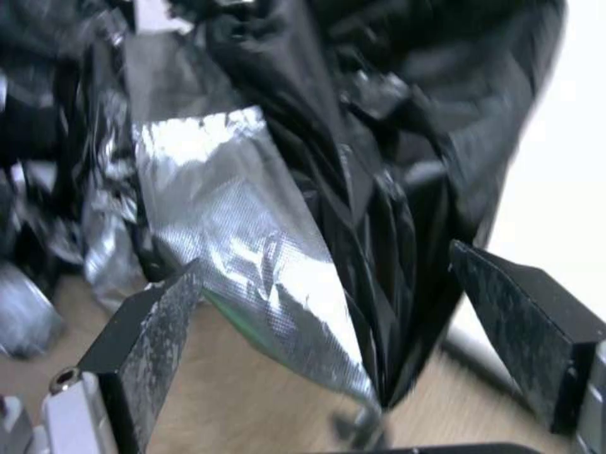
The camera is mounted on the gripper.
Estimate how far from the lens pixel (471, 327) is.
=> 55.5 cm, roughly.
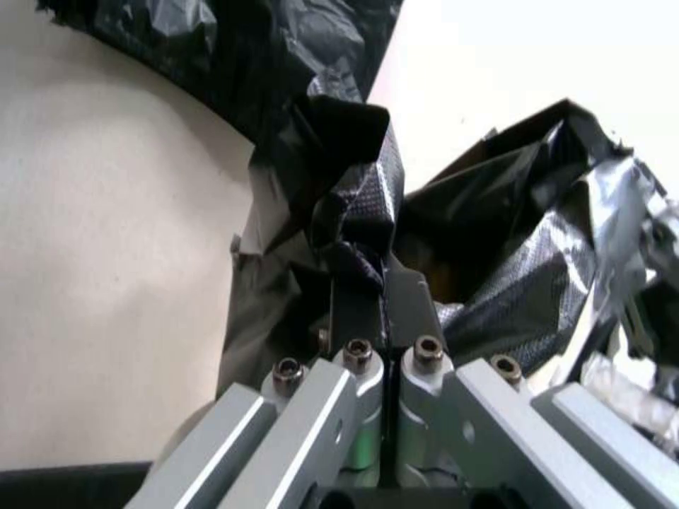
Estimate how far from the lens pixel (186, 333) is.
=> 41.0 cm, roughly.
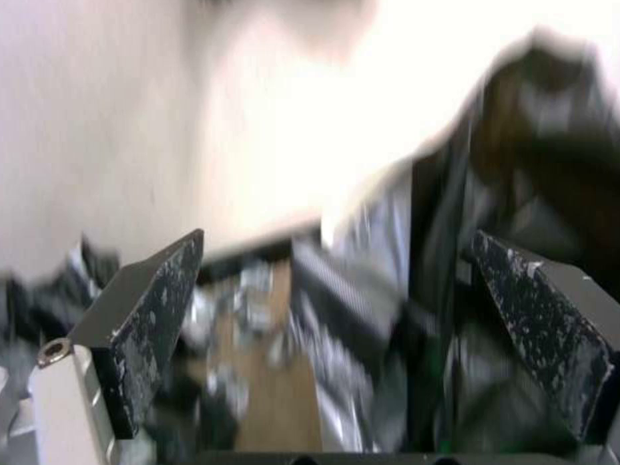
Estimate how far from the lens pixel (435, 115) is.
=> 60.7 cm, roughly.
